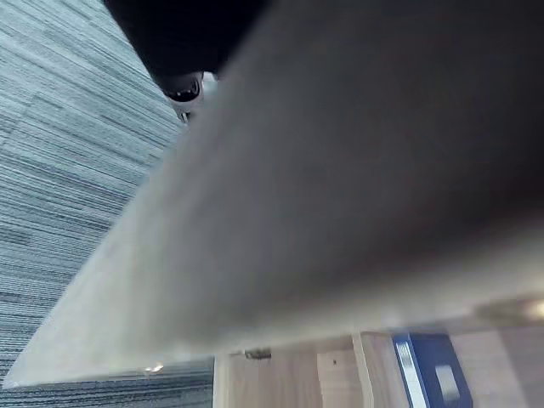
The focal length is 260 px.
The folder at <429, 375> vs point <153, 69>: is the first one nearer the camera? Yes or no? No
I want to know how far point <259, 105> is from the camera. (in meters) Roughly 0.072 meters.
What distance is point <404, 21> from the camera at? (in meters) 0.053 meters, roughly.
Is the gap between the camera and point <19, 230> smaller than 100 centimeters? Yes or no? Yes
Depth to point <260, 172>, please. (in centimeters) It's about 7.0 centimeters away.
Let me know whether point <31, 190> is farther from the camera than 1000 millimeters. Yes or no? No
